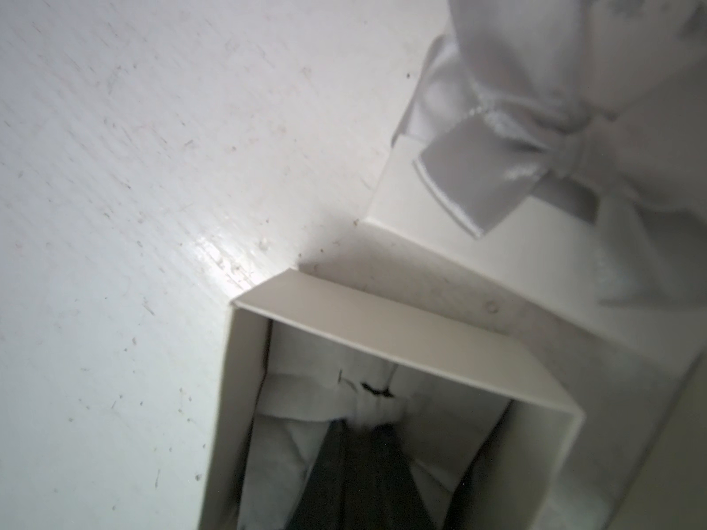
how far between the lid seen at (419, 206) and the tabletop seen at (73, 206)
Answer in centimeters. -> 12.0
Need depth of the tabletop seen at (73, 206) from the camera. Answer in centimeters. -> 10.6
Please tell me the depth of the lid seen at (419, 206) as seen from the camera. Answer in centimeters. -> 6.3
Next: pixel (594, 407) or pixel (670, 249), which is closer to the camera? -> pixel (670, 249)
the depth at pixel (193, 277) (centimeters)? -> 10.2
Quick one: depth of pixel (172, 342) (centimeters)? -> 10.7
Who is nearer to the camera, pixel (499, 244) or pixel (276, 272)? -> pixel (499, 244)
